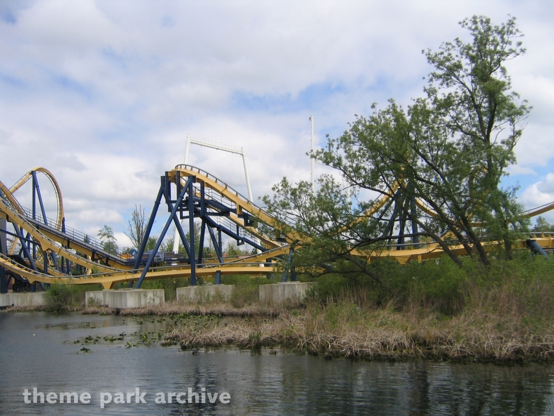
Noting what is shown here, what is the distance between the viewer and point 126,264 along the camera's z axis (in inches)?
1569

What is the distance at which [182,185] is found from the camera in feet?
116

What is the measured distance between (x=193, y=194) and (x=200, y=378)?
903 inches

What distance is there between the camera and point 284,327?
16.0 m

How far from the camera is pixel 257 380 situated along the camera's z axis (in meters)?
11.4

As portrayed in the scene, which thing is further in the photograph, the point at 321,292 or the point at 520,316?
the point at 321,292

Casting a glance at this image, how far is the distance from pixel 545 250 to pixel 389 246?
1210 centimetres

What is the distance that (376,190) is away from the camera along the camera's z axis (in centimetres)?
1930

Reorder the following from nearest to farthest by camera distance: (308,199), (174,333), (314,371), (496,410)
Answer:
1. (496,410)
2. (314,371)
3. (174,333)
4. (308,199)

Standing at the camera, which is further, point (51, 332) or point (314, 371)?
point (51, 332)

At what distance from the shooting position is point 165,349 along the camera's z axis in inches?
627

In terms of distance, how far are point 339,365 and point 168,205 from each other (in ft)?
76.7

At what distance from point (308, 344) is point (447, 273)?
5990mm

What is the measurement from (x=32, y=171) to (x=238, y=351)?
38905 millimetres

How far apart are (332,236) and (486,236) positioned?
17.4ft

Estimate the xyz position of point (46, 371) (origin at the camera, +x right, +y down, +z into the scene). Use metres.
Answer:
(-5.67, 4.02, 13.15)

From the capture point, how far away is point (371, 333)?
45.4 ft

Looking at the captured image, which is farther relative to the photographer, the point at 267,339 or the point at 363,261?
the point at 363,261

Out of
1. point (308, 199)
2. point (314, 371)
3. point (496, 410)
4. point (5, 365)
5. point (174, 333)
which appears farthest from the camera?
point (308, 199)

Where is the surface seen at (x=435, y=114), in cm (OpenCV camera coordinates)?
(556, -329, 1873)

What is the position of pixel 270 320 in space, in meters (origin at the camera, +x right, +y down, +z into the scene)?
(-0.24, 4.02, 19.16)

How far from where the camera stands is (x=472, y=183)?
59.5ft

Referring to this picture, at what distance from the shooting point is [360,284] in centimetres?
2030
